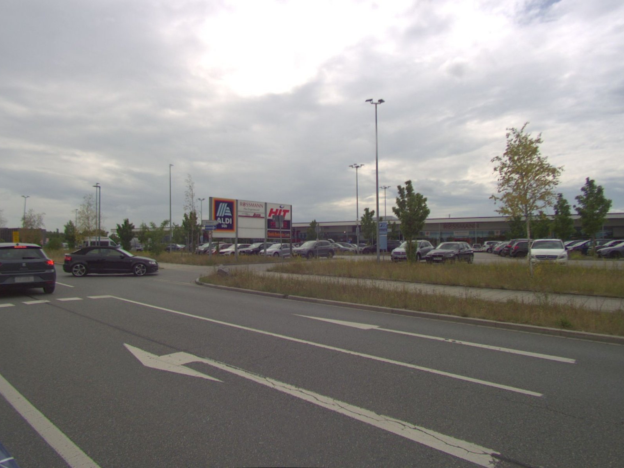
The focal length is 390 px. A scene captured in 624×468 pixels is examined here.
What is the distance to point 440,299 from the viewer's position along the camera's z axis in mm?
10707

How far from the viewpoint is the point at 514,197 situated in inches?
536

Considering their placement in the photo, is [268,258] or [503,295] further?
[268,258]

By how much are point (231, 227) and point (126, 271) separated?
11.0 meters

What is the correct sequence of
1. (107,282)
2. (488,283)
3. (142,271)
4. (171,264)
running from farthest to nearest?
(171,264) → (142,271) → (107,282) → (488,283)

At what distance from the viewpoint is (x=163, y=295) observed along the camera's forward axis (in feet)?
36.4

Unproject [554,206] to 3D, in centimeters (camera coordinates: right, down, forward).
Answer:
(792, -90, 1344)

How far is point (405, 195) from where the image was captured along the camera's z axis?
23.7 metres

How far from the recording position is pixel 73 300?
31.4 feet

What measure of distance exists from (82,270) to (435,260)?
63.9 ft

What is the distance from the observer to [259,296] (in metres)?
11.7

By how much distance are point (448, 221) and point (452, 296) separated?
229 feet

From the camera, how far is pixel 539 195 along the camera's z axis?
14440 millimetres

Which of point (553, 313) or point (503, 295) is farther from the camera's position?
point (503, 295)

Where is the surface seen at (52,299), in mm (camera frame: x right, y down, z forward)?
(-6747, 1659, 9624)

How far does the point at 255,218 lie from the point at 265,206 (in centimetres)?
135

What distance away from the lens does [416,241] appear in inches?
947

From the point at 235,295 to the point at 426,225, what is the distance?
48.9ft

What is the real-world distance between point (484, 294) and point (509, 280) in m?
2.58

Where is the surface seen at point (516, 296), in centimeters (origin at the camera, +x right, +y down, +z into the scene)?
(578, 173, 1156)

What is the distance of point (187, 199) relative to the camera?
98.4 ft

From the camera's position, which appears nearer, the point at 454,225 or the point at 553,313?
the point at 553,313

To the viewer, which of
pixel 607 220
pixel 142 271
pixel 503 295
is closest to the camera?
pixel 503 295
